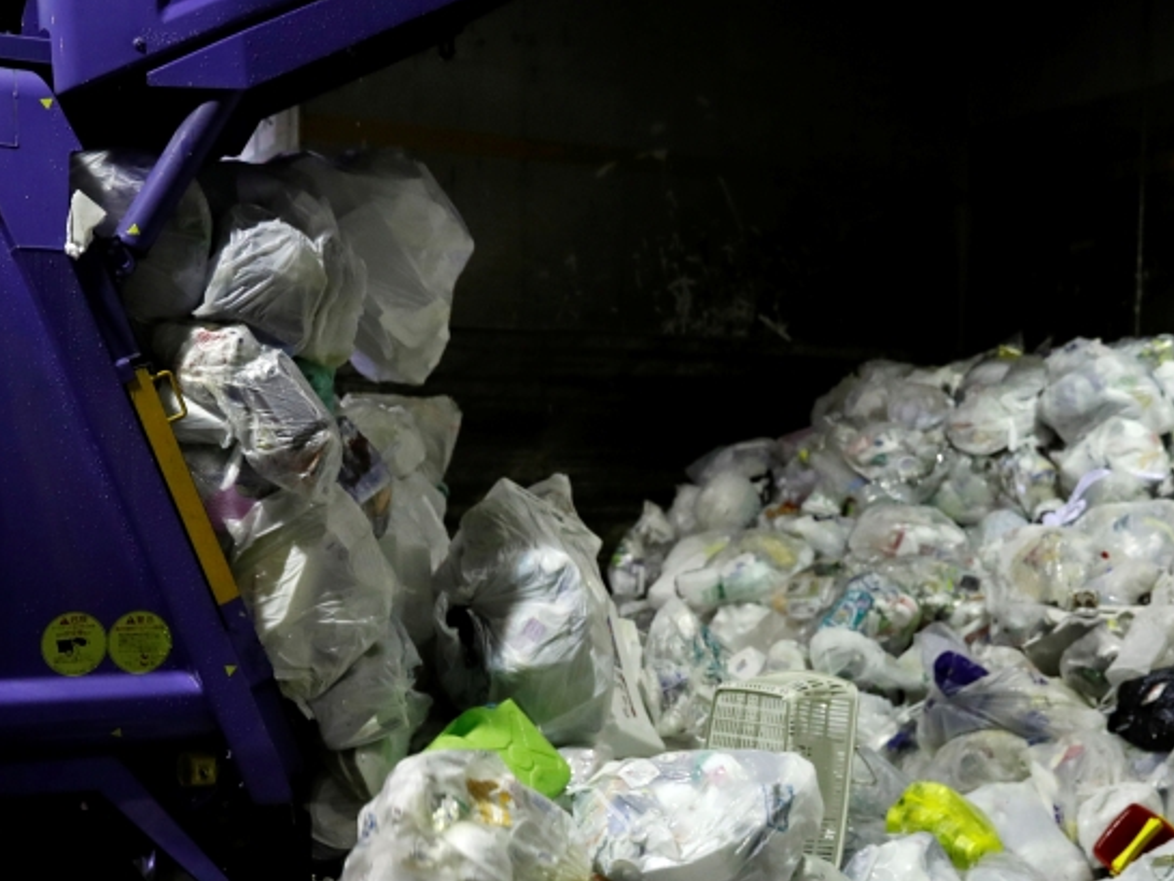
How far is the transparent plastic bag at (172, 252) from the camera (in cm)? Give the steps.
Opposite edges: (139, 153), (139, 322)
Physical span ~ 31.4 cm
Span in pixels = 322 - 153 = 169 px
Focal length ~ 1500 px
Distance = focal length * physical span / span in pixels = 1500 * 31.4 / 169 = 278.7 cm
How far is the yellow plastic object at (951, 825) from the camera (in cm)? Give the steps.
Opposite edges: (898, 798), (1002, 850)
Physical span ~ 29.0 cm
Span in pixels = sqrt((1002 - 898)**2 + (850 - 798)**2) = 116 px
Distance = focal length * physical span / span in pixels = 1500 * 29.0 / 116 = 375.0 cm
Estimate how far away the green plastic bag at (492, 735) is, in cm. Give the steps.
Opposite edges: (443, 729), (570, 779)
Physical span ~ 28.1 cm
Span in pixels = sqrt((570 - 443)**2 + (779 - 729)**2) = 136 px
Distance = focal length * physical span / span in pixels = 1500 * 28.1 / 136 = 309.9 cm
